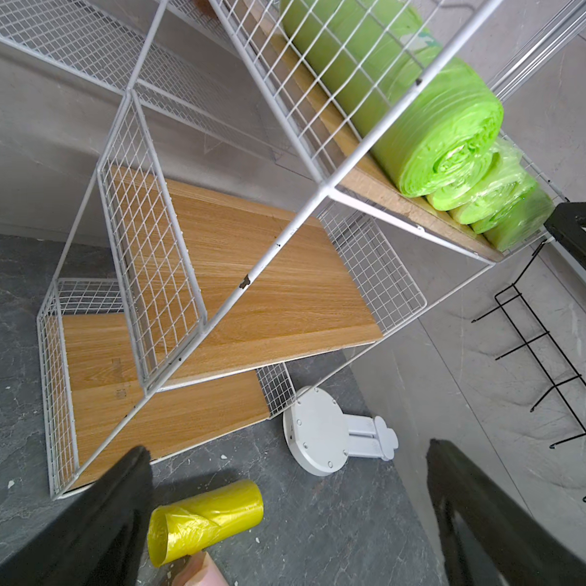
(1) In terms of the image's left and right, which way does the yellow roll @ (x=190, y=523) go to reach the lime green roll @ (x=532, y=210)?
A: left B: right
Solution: B
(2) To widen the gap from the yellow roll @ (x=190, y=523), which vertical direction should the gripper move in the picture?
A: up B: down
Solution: A
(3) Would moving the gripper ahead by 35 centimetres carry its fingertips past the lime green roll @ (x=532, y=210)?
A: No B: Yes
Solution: B
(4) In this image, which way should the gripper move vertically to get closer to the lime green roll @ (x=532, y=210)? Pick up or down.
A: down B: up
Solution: B
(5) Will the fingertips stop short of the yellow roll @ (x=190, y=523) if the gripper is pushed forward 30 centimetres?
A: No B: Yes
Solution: A
